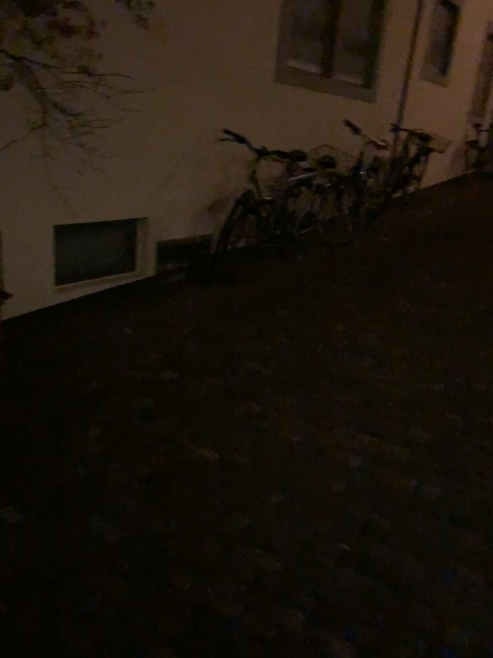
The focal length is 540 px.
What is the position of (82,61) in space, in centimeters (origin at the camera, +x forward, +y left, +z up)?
(288, 86, 137)

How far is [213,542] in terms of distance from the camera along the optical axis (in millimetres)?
1828

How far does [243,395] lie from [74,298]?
5.05 ft

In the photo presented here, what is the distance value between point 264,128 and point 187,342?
88.0 inches

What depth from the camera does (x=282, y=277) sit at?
450cm

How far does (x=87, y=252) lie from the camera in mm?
3641

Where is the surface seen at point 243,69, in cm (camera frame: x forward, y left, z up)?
(430, 1, 199)

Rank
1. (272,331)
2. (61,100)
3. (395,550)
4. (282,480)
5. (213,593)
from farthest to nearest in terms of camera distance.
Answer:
1. (272,331)
2. (61,100)
3. (282,480)
4. (395,550)
5. (213,593)

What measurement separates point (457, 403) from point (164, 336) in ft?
5.60

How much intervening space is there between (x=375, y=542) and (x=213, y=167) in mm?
3231

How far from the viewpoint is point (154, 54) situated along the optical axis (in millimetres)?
3432

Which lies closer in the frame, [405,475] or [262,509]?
[262,509]

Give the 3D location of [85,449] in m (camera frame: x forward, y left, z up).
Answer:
(2.31, 0.68, -0.54)

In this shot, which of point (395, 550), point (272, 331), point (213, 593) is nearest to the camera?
point (213, 593)

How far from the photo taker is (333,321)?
12.0 ft

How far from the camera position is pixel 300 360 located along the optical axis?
10.2 feet

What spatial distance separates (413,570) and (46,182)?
106 inches

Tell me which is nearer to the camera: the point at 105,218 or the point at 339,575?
the point at 339,575

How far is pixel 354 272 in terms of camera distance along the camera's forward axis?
15.4 feet

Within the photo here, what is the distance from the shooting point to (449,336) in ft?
11.4

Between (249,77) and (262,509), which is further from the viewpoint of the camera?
(249,77)

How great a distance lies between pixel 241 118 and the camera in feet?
14.3

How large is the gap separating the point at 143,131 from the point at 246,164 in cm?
120
